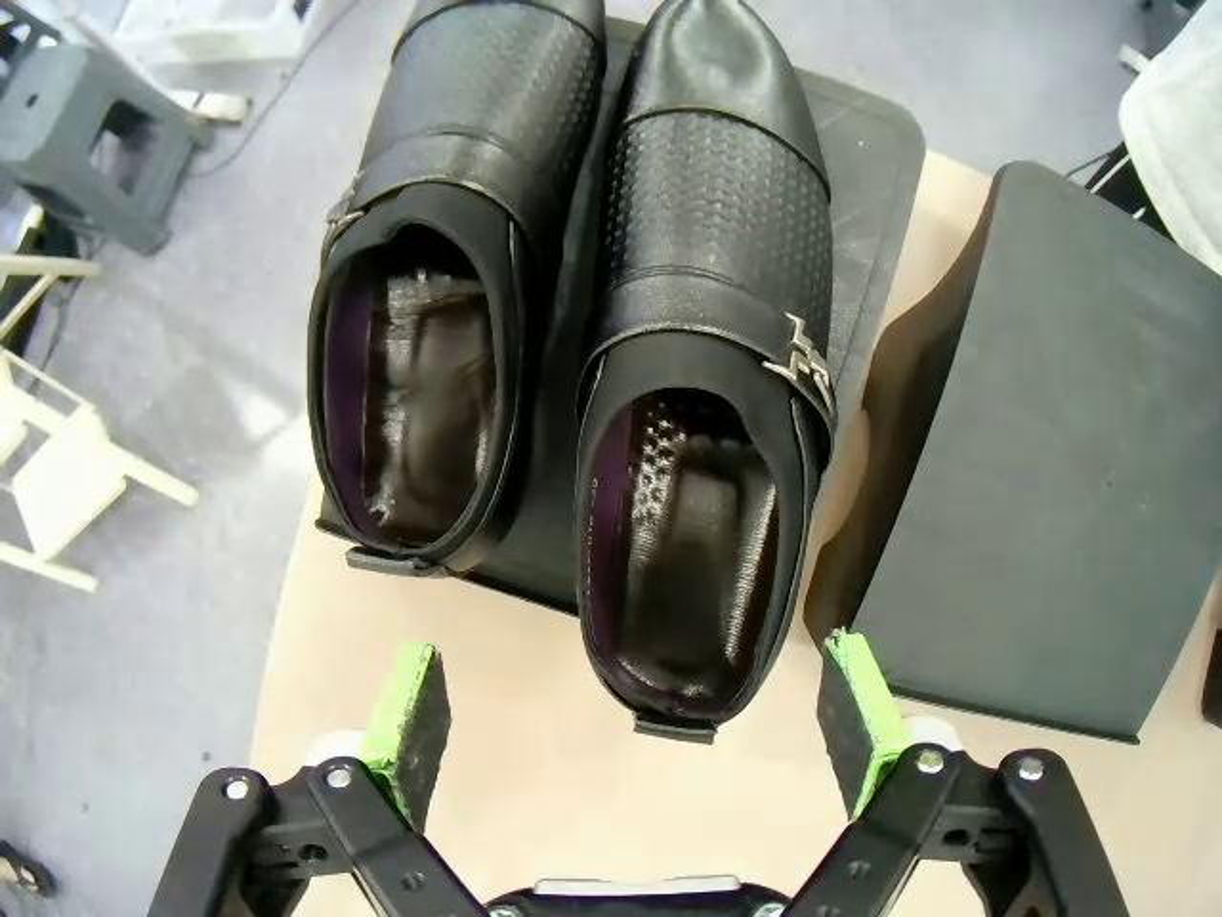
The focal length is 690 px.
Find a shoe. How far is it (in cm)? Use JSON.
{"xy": [673, 459], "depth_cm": 21.4}
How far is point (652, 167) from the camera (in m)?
0.21
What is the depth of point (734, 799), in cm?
35.3
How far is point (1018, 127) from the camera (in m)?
1.17
